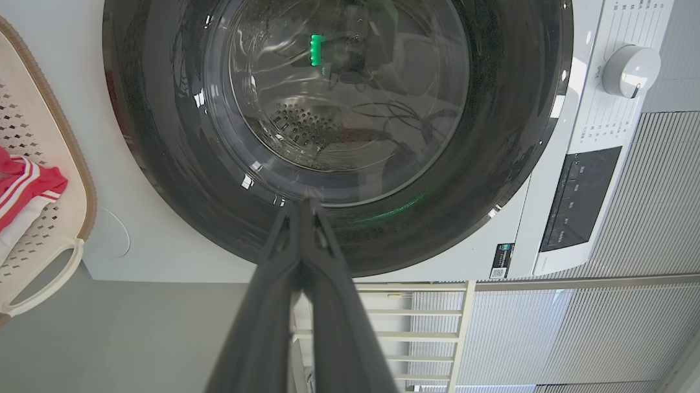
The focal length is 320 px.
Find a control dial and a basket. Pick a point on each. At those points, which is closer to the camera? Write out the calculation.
Control dial: pixel (634, 65), depth: about 27.7 cm
Basket: pixel (15, 126), depth: about 34.8 cm
Comparison: 27.7 < 34.8
Answer: control dial
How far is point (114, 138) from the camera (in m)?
0.380
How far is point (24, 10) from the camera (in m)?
0.325
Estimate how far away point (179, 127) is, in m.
0.330
